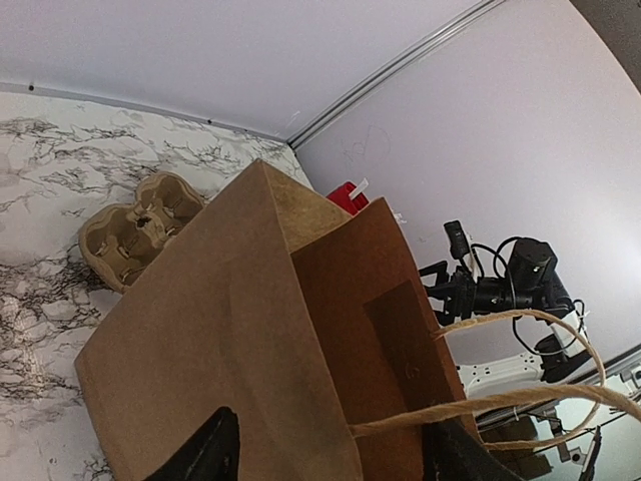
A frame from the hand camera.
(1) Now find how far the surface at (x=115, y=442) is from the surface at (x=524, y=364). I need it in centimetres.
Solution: Around 72.0 cm.
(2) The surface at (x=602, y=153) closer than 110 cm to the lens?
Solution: Yes.
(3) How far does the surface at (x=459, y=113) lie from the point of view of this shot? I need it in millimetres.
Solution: Around 804 mm.
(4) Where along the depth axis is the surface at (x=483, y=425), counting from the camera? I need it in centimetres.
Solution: Around 82.3 cm.
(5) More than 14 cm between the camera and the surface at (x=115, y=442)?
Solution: Yes.
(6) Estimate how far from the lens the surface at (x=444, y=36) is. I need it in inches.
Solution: Around 30.6 in.
